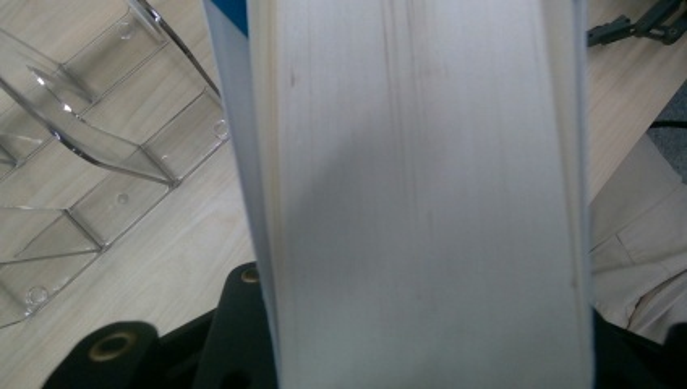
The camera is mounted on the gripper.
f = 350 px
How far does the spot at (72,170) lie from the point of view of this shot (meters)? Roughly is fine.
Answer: I'd say 0.30 meters.
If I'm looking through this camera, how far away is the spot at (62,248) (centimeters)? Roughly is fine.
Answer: I'd say 29 centimeters.
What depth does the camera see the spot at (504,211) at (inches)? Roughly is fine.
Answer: It's 2 inches away.
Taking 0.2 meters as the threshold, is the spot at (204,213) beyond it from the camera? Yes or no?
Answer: yes
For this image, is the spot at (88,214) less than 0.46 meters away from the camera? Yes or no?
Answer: yes
